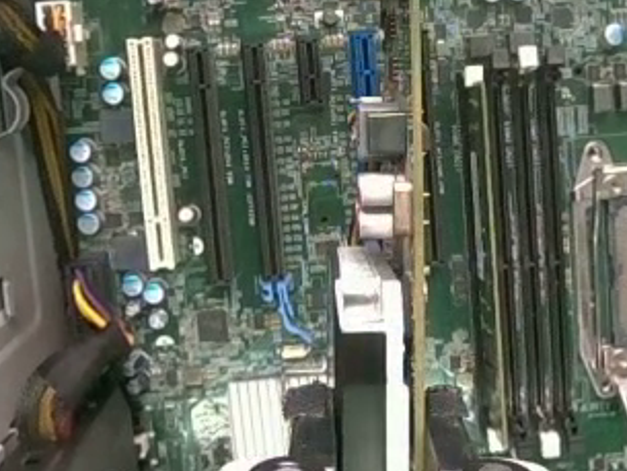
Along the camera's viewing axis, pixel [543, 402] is 0.33 metres out.
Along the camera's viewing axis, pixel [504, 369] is 0.32 metres out.
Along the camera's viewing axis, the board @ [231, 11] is 0.30 metres out.
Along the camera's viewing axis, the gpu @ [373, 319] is 0.13 metres out.
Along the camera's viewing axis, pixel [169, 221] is 0.30 metres out.
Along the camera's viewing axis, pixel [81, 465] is 0.25 metres out.
